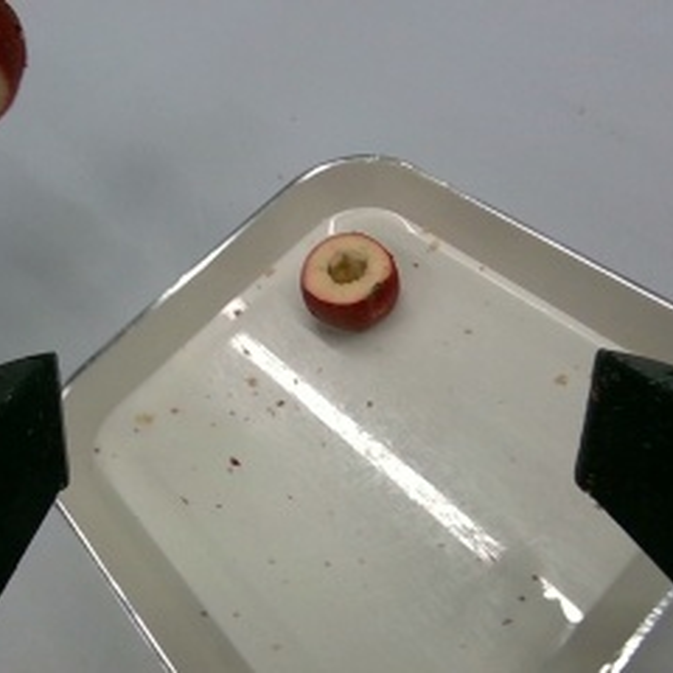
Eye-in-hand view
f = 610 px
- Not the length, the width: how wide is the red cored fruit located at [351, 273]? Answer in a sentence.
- A grasp on the red cored fruit located at [351, 273] requires a jaw opening of about 0.029 m.
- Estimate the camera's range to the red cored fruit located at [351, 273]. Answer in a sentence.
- The red cored fruit located at [351, 273] lies at roughly 0.185 m from the camera.
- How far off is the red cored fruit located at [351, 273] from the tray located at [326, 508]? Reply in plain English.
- Straight-line distance, the tray located at [326, 508] to the red cored fruit located at [351, 273]: 0.070 m.
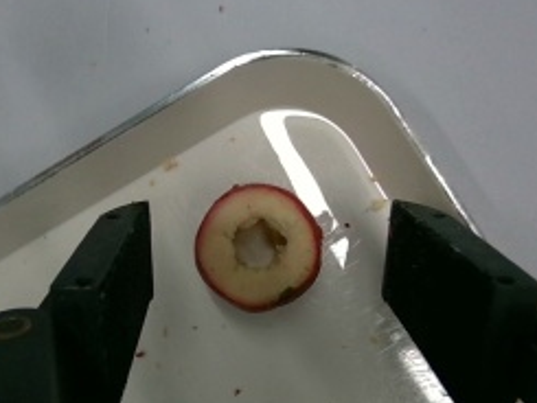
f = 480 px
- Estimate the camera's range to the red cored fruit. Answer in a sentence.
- The red cored fruit lies at roughly 0.109 m from the camera.
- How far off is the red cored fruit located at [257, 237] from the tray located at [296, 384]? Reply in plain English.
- Straight-line distance, the tray located at [296, 384] to the red cored fruit located at [257, 237]: 0.040 m.
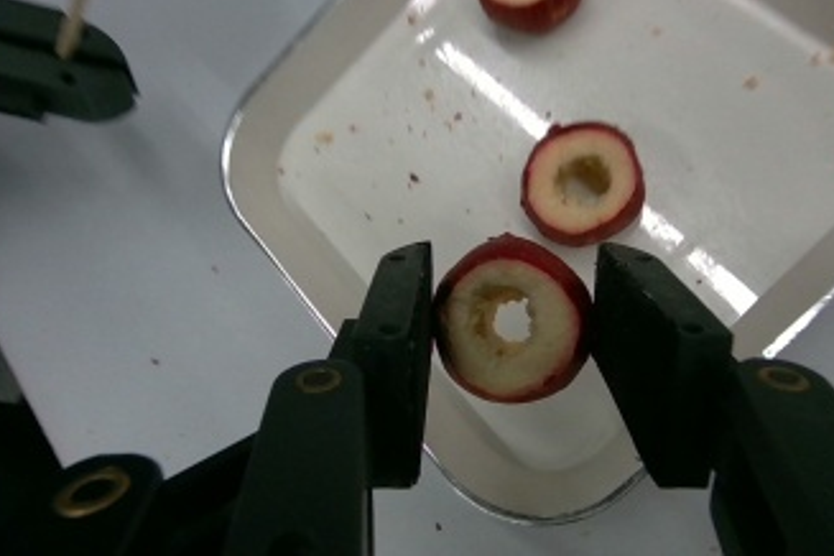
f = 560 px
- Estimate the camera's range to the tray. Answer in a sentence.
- The tray lies at roughly 0.140 m from the camera.
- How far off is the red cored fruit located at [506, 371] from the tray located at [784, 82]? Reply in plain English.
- Straight-line distance, the tray located at [784, 82] to the red cored fruit located at [506, 371]: 0.108 m.
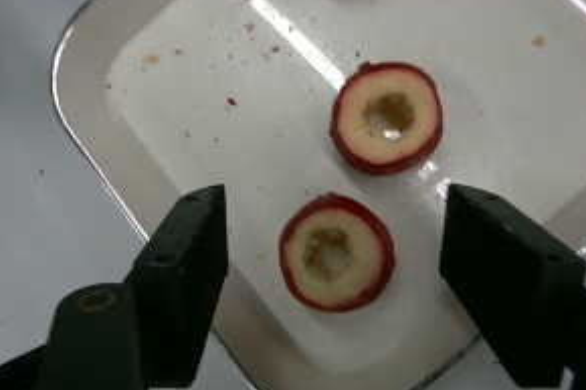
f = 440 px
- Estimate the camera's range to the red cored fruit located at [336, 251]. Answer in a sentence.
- The red cored fruit located at [336, 251] lies at roughly 0.113 m from the camera.
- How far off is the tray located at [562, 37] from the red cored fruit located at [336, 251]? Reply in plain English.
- Straight-line distance, the red cored fruit located at [336, 251] to the tray located at [562, 37]: 0.090 m.
